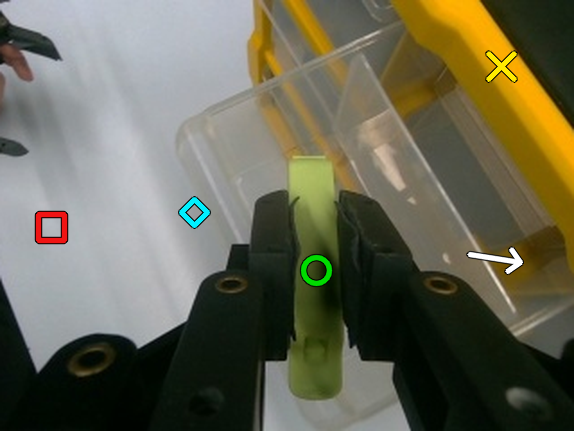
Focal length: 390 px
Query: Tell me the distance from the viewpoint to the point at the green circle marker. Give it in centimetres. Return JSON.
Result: {"value_cm": 9.5}
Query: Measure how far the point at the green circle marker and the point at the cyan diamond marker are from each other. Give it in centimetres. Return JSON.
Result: {"value_cm": 35.3}
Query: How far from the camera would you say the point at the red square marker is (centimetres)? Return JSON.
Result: {"value_cm": 41.7}
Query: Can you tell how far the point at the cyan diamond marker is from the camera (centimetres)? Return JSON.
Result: {"value_cm": 43.0}
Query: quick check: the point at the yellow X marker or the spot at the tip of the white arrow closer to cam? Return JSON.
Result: {"value": "point at the yellow X marker"}
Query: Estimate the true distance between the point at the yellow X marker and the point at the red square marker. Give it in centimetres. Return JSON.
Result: {"value_cm": 44.0}
